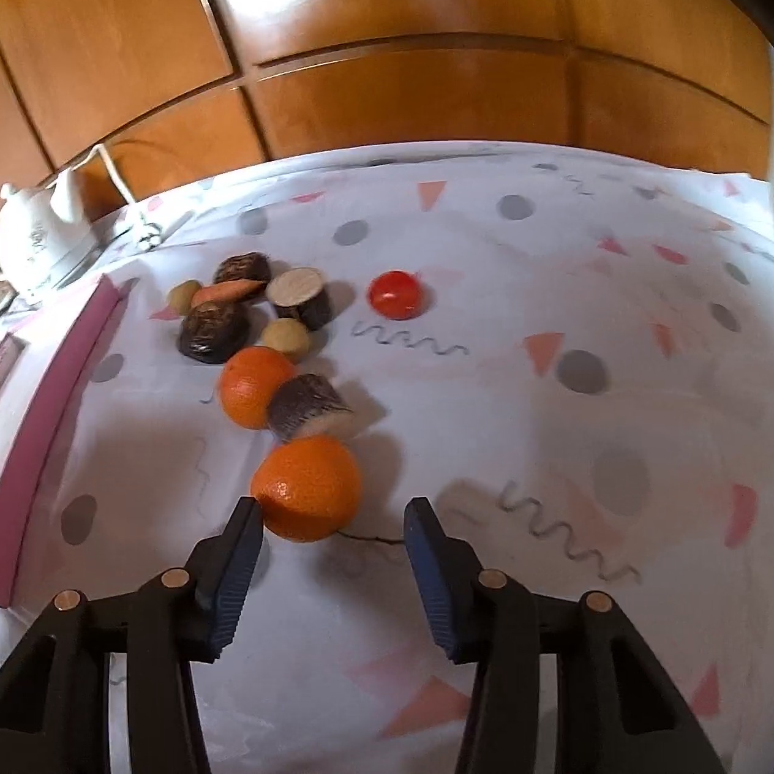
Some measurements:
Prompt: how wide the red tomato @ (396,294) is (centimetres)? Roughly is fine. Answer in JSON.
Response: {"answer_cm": 3}

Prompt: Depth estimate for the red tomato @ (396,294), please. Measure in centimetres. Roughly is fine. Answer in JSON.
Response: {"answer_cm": 20}

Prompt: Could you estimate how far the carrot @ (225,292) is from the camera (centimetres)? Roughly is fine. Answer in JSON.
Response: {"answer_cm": 23}

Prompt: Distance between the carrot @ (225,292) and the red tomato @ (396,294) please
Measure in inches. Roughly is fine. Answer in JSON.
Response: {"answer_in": 4}

